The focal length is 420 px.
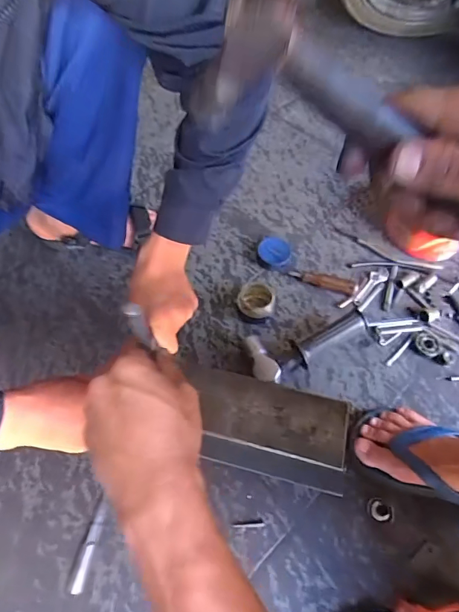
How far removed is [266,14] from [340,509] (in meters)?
0.551

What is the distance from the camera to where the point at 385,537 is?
1.730 ft

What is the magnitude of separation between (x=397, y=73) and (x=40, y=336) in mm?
1046

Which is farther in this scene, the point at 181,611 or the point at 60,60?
the point at 60,60

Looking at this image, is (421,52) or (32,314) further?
(421,52)

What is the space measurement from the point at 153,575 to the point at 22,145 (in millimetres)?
366

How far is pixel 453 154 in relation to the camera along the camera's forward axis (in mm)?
212

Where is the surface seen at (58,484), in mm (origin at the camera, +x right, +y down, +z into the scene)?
(-224, 234, 544)

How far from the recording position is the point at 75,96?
42.4cm

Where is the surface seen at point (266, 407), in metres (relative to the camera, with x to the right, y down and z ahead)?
(0.040, 0.111, 0.457)

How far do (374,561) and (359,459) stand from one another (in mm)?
118

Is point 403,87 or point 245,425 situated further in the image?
point 403,87

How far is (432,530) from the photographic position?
538 millimetres

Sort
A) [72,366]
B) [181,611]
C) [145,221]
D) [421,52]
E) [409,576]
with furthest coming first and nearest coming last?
1. [421,52]
2. [145,221]
3. [72,366]
4. [409,576]
5. [181,611]

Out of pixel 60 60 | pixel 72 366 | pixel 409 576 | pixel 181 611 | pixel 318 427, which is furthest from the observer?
pixel 72 366

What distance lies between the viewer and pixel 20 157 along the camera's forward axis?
38.7 centimetres

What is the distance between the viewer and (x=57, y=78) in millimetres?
403

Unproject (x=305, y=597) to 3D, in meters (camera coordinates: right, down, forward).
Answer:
(0.090, 0.346, 0.493)

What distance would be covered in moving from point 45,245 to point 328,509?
0.617 m

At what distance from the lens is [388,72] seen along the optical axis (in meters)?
1.064

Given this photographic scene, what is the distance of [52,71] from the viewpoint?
39.4 centimetres

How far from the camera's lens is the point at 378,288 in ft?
2.332

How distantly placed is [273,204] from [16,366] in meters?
0.532
